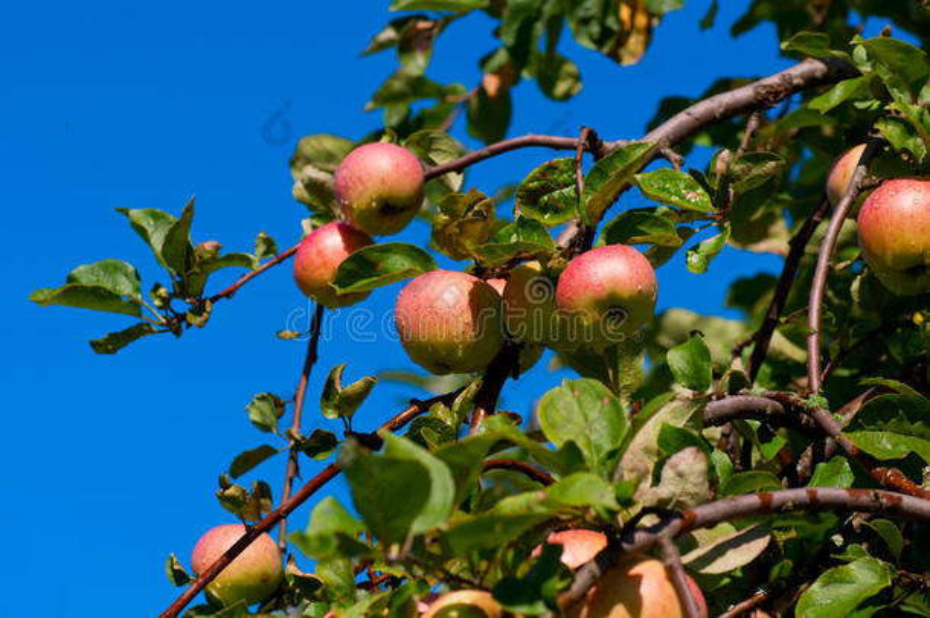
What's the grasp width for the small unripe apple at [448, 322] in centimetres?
6.3 cm

